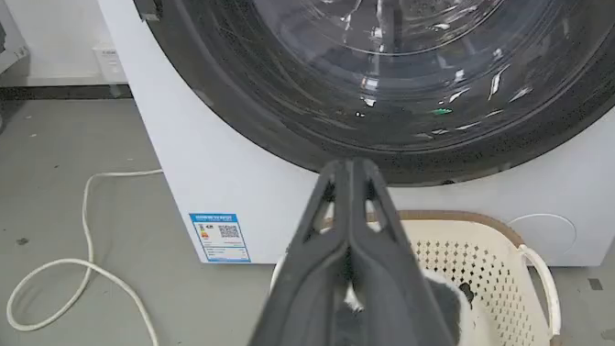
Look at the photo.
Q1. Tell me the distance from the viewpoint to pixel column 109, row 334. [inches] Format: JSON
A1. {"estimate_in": 27.6}

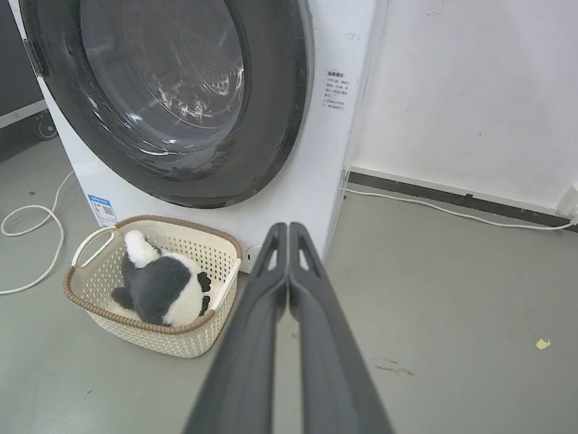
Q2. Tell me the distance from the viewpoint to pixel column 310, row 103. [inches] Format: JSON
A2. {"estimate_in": 16.1}

